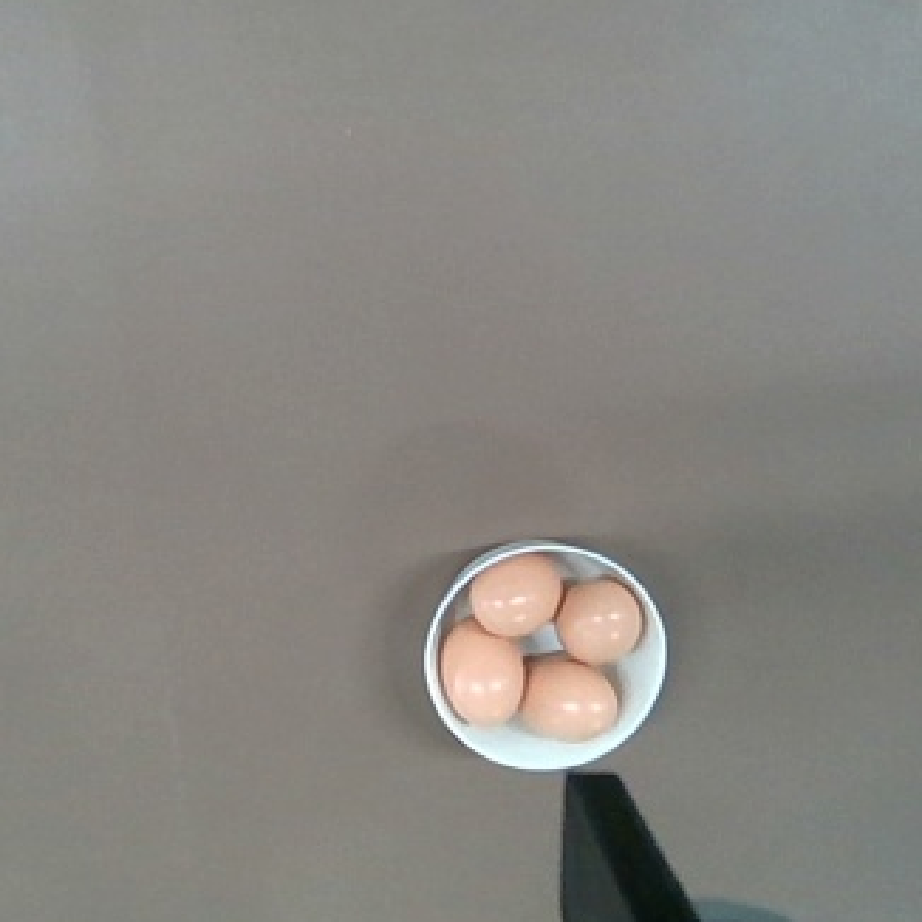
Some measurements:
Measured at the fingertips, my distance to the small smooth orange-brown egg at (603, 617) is 0.394 m.
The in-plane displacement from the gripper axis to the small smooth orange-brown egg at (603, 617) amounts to 0.149 m right and 0.088 m down.
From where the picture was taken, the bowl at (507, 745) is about 0.542 m away.
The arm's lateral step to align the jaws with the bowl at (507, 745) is 0.106 m right.
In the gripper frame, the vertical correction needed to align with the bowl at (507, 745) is 0.156 m down.
